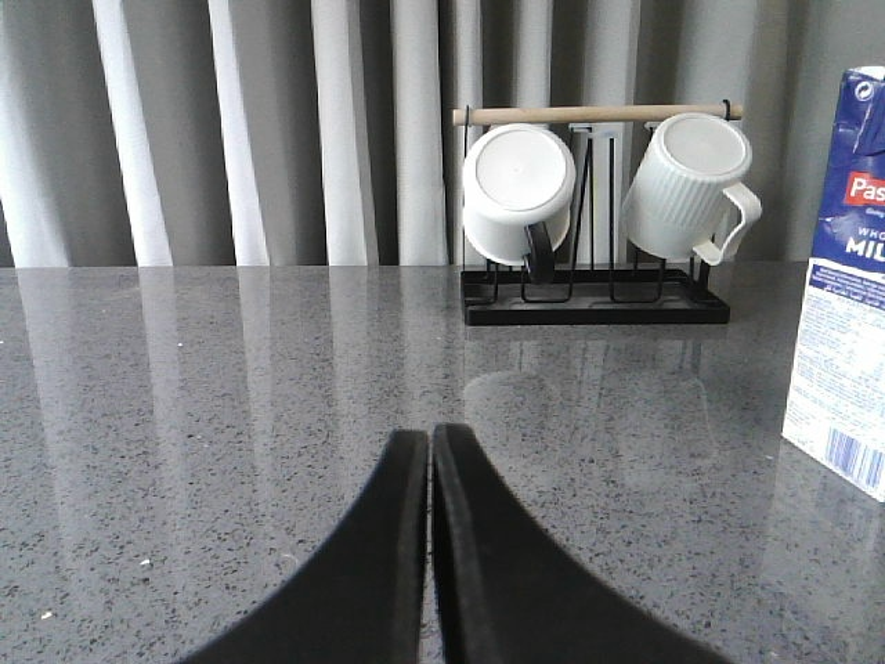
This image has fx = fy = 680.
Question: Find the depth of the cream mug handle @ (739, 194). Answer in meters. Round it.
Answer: About 0.50 meters

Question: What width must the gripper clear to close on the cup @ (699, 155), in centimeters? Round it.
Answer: About 10 centimeters

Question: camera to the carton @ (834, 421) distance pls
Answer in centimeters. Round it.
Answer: About 35 centimeters

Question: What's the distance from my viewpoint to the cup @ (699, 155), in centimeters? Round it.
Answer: About 52 centimeters

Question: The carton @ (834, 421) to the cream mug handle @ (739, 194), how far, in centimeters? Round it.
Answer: About 21 centimeters

